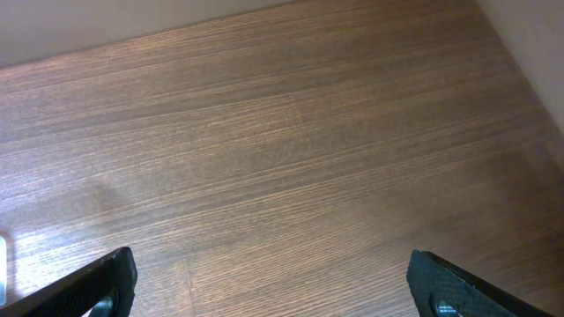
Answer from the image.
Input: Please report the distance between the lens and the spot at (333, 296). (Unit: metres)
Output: 0.294 metres
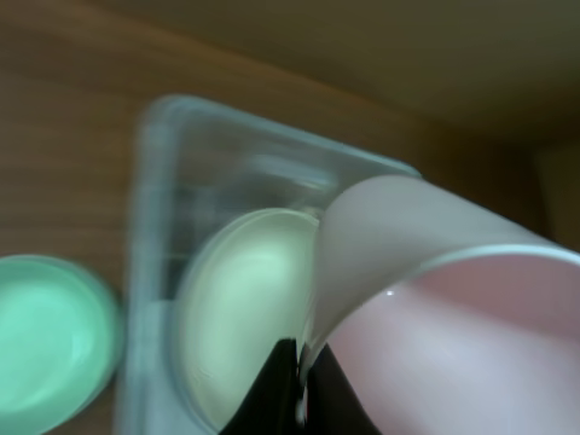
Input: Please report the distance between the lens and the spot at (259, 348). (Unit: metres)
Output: 0.378 metres
